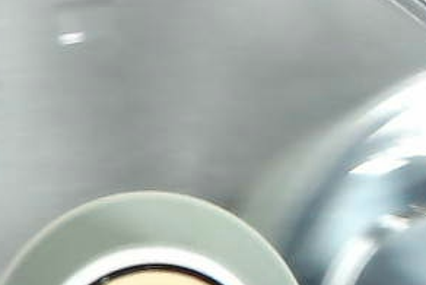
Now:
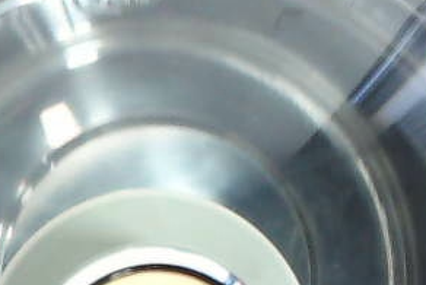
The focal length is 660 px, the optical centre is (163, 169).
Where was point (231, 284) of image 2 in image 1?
moved
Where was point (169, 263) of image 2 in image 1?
moved
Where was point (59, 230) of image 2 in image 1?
moved
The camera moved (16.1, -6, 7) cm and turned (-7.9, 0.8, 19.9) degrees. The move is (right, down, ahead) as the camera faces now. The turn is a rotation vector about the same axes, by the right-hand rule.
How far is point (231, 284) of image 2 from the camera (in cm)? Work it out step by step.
Match in image 1: it moved, so can't triangulate
Depth by eye: about 10.6 cm
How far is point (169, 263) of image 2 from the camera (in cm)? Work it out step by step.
Match in image 1: it moved, so can't triangulate
Depth by eye: about 10.7 cm
